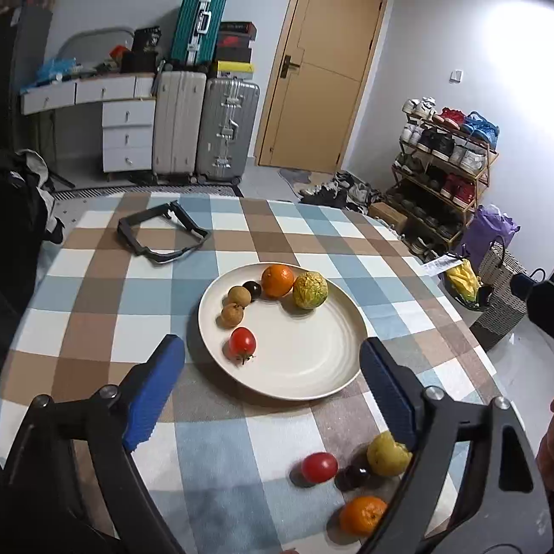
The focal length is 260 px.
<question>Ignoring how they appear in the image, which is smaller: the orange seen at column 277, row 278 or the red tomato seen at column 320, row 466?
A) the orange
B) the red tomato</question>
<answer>B</answer>
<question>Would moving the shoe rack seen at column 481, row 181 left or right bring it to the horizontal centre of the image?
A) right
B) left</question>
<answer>B</answer>
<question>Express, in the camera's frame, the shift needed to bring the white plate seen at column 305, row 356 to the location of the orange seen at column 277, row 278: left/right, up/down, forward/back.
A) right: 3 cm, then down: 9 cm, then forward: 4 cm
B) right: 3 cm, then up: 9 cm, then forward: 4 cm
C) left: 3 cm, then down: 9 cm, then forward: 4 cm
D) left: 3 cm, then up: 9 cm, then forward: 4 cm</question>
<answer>D</answer>
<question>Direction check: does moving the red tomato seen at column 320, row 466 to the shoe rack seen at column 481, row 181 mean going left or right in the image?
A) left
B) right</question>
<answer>B</answer>
